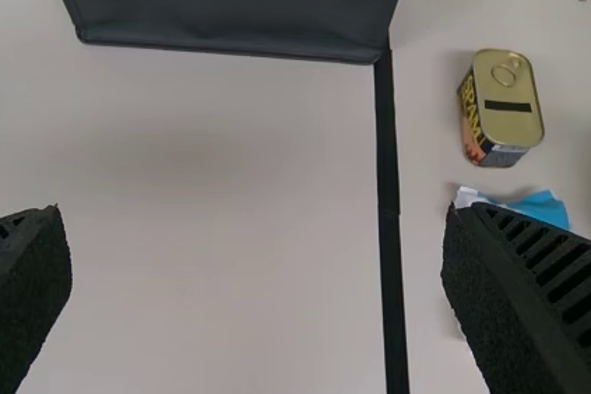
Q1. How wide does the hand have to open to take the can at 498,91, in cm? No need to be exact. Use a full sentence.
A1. A grasp on the can at 498,91 requires a jaw opening of about 7 centimeters.

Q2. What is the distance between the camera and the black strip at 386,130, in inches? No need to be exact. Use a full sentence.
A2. Measured from the camera, the black strip at 386,130 is 20 inches away.

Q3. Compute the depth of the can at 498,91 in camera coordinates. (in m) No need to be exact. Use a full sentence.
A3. From where the picture was taken, the can at 498,91 is about 0.48 meters away.

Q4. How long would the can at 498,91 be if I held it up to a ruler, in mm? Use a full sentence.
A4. The maximum extent of the can at 498,91 is roughly 109 millimeters.

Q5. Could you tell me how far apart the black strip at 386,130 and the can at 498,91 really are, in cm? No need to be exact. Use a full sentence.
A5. The vector from the black strip at 386,130 to the can at 498,91 has a length of 10 centimeters.

